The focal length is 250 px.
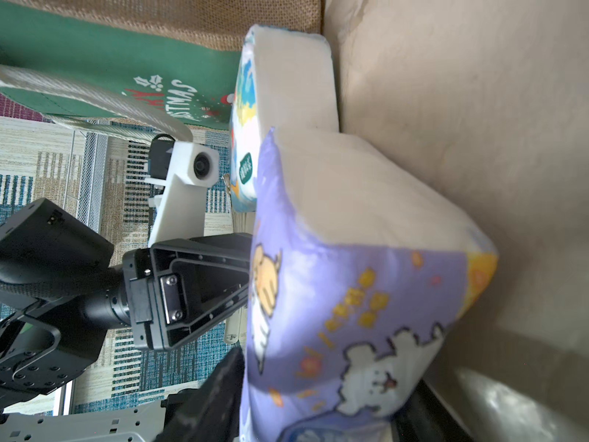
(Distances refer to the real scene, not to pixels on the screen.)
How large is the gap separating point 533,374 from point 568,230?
0.036 m

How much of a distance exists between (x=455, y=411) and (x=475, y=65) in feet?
0.349

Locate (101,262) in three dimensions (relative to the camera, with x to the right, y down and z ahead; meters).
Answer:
(-0.161, 0.032, 0.223)

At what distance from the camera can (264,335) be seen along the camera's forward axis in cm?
6.5

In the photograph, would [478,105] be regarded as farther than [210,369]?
No

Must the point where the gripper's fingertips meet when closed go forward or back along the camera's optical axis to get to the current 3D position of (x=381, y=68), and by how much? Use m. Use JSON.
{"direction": "forward", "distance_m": 0.024}

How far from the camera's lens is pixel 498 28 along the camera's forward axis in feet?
0.219

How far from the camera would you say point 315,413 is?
0.064 meters

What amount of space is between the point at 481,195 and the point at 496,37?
0.043 m

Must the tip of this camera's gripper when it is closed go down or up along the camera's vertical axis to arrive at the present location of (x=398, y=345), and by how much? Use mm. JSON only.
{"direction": "up", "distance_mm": 23}

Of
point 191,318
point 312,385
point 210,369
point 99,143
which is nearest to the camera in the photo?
point 312,385

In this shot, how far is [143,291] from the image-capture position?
17.9 centimetres

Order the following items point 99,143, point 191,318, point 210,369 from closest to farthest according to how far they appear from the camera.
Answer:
point 191,318 < point 99,143 < point 210,369

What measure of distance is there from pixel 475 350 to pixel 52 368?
1.072 ft

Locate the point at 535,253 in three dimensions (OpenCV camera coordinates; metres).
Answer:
(0.063, 0.008, 0.060)

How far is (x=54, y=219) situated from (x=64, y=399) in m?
0.717

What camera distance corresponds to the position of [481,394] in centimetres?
7.3

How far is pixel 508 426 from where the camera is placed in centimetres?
6.6

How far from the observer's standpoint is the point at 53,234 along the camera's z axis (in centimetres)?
19.8

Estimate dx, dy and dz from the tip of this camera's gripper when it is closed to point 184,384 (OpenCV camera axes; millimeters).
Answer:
(-327, 397, 664)

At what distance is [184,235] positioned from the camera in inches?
8.42

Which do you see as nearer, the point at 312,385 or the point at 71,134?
the point at 312,385

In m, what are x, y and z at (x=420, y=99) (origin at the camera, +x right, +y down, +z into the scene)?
(0.050, -0.045, 0.094)

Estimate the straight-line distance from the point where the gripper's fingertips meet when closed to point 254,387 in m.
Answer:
0.031

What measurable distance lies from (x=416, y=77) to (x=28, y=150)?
0.966m

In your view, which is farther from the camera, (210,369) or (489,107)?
(210,369)

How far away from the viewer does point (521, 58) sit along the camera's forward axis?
0.062 metres
